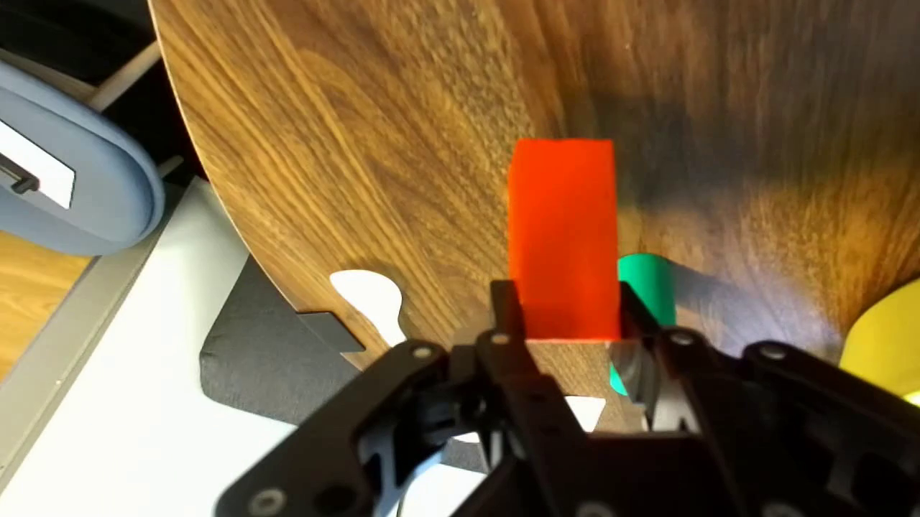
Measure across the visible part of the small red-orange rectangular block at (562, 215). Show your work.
Physical size ≈ 6.1 cm
Opposite edges: (562, 139), (564, 343)
Size in pixels = √((564 − 562)² + (343 − 139)²) = 204 px
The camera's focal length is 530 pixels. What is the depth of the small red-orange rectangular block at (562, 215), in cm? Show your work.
Distance from the camera = focal length × physical size ÷ size in pixels = 530 × 6.1 ÷ 204 = 15.8 cm
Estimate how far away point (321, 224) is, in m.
0.27
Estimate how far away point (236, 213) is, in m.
0.27
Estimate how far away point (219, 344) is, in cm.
138.7
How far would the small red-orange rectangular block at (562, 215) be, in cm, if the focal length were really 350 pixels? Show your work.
Distance from the camera = focal length × physical size ÷ size in pixels = 350 × 6.1 ÷ 204 = 10.5 cm
